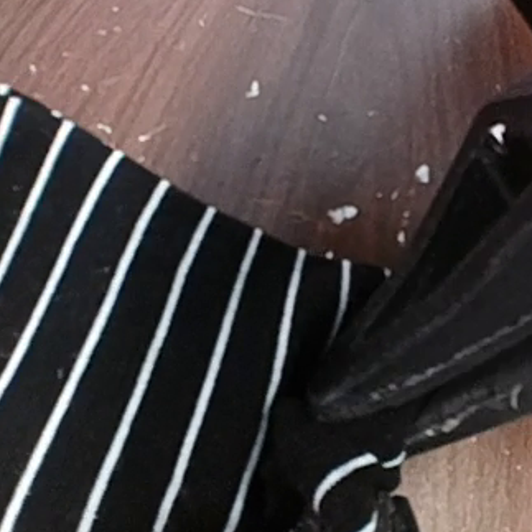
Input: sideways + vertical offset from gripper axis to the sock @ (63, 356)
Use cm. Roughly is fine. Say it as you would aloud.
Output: Five centimetres to the left and three centimetres up
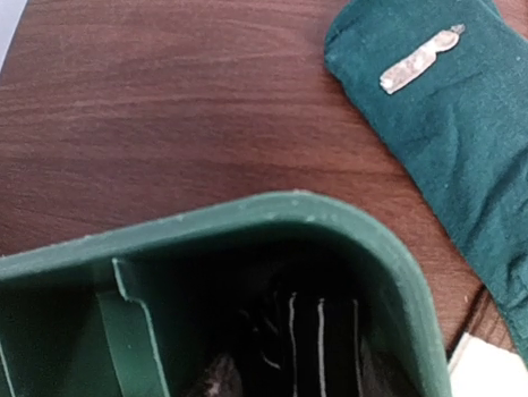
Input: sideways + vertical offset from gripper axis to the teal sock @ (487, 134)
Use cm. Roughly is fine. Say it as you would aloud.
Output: Eight centimetres to the right and four centimetres up
